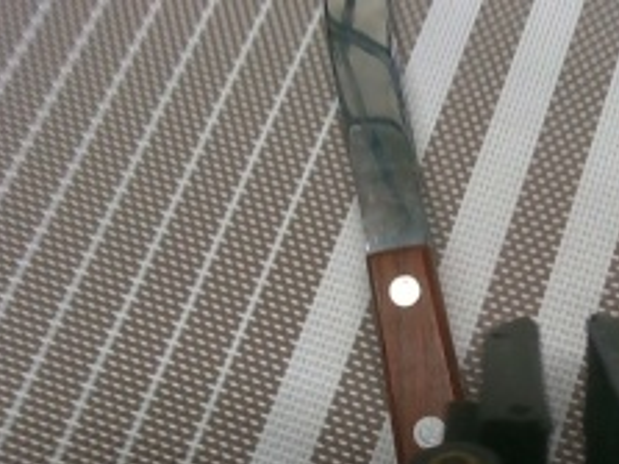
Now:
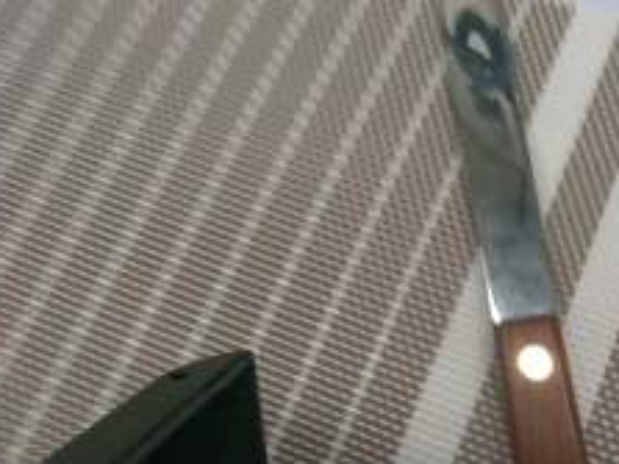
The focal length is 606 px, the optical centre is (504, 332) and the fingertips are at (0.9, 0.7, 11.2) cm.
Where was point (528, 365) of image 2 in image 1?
[398, 294]
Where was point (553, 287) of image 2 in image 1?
[432, 211]
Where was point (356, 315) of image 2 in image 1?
[235, 259]
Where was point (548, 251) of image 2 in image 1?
[424, 176]
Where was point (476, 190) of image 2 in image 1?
[351, 132]
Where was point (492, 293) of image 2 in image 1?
[365, 228]
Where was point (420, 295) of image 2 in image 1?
[299, 236]
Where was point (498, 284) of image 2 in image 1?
[371, 219]
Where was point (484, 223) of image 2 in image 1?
[359, 160]
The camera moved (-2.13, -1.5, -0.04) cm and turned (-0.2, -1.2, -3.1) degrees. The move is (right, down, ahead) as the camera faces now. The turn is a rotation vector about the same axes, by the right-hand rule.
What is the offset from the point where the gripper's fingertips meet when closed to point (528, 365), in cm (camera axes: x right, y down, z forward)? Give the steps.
Match in image 1: (398, 294)
Lens distortion: small
Without the rotation = (398, 294) rotated by (0.2, 1.2, 3.1) degrees = (413, 287)
Shift in x = 413 − 528 = -115 px
Pixels from centre = 413 − 504 = -91 px
Depth = (focal length × move right − pixels from centre × move ahead) / shift = (606 × (-2.13) − (-91) × (-0.04)) / (-115) = (-1290.78 − 3.64) / (-115) = -1294.42 / (-115) = 11.3 cm
Right of the camera = (x − centre x) × depth / focal length = (528 − 504) × 11.3 / 606 = 0.4 cm
Down from the camera = (y − centre y) × depth / focal length = (365 − 332) × 11.3 / 606 = 0.6 cm
From the fingertips = (right, down, depth) − fingertips = (0.4, 0.6, 11.3) − (0.9, 0.7, 11.2) = (-0.5, -0.1, 0.1) cm
Is that point where the fingertips would close? yes
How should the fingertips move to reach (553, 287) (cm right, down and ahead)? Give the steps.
Match in image 1: (432, 211)
Lens distortion: small
Without the rotation = (432, 211) rotated by (0.2, 1.2, 3.1) degrees = (451, 206)
Shift in x = 451 − 553 = -102 px
Pixels from centre = 451 − 504 = -53 px
Depth = (focal length × move right − pixels from centre × move ahead) / shift = (606 × (-2.13) − (-53) × (-0.04)) / (-102) = (-1290.78 − 2.12) / (-102) = -1292.9 / (-102) = 12.7 cm
Right of the camera = (x − centre x) × depth / focal length = (553 − 504) × 12.7 / 606 = 1.0 cm
Down from the camera = (y − centre y) × depth / focal length = (287 − 332) × 12.7 / 606 = -0.9 cm
From the fingertips = (right, down, depth) − fingertips = (1.0, -0.9, 12.7) − (0.9, 0.7, 11.2) = (0.1, -1.6, 1.5) cm
Is that point where the fingertips would close? no
